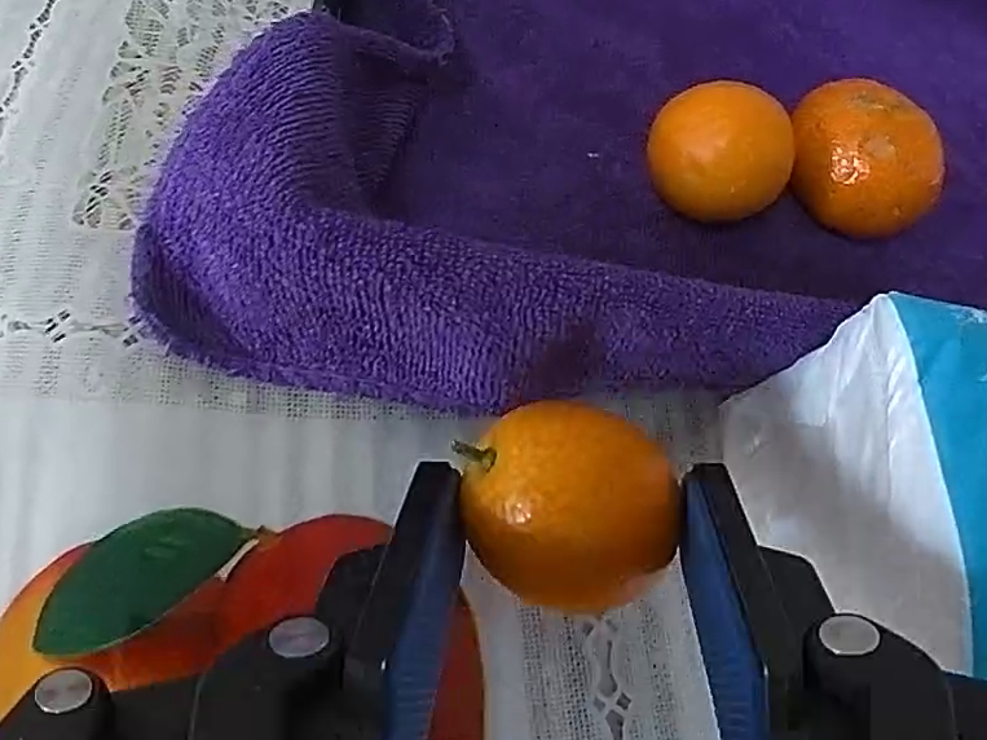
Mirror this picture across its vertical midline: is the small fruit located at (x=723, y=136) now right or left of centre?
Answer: left
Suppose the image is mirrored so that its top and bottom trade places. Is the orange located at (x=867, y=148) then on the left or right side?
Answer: right
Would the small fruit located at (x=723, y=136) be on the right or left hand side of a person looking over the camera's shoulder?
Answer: right
